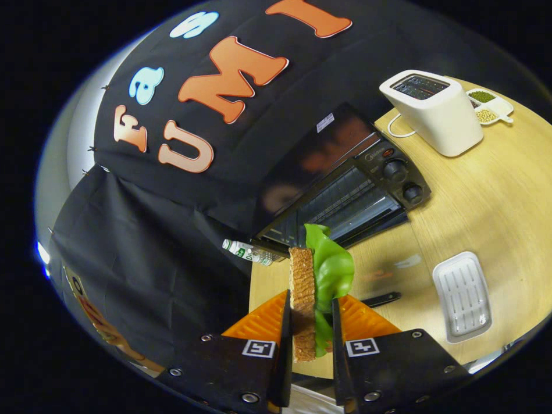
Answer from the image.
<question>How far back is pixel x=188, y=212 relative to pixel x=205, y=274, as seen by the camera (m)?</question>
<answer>0.161</answer>
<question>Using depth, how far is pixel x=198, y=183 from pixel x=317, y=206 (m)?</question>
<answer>0.715</answer>
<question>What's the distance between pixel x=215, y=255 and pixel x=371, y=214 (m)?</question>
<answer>0.944</answer>
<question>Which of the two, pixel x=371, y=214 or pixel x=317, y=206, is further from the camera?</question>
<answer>pixel x=317, y=206</answer>
